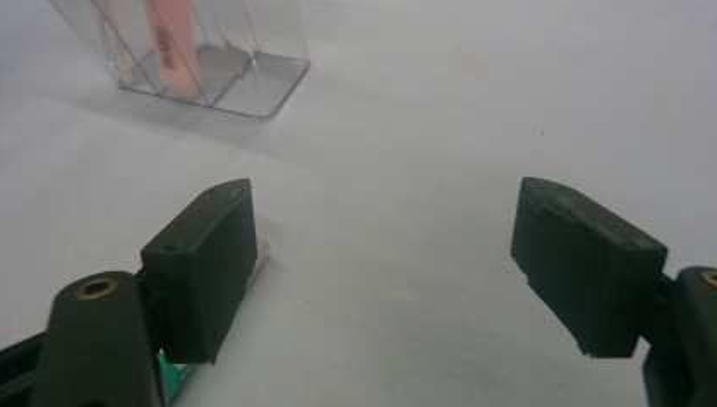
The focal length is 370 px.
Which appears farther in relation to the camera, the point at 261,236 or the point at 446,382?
the point at 261,236

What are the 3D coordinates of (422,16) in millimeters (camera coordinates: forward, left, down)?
(265, -46, -133)

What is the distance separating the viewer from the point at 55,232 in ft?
0.620

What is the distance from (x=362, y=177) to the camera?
0.621 ft

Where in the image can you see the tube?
(175, 380)

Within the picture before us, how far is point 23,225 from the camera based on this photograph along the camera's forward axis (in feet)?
0.636

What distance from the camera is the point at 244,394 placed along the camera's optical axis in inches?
5.43

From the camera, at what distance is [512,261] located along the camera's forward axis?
15.6 centimetres

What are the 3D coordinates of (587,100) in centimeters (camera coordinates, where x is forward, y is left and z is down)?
(20.3, -12.5, -5.6)

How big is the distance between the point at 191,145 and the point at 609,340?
0.213 m

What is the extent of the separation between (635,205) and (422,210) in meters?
0.094

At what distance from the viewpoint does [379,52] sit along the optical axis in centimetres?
24.6

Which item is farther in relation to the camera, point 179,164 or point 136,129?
point 136,129

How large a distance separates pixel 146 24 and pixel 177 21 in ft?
0.079

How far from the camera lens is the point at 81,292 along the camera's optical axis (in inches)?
2.54

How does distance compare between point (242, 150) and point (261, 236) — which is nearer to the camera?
point (261, 236)

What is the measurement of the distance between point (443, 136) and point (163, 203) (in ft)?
0.495

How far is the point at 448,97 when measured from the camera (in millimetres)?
216
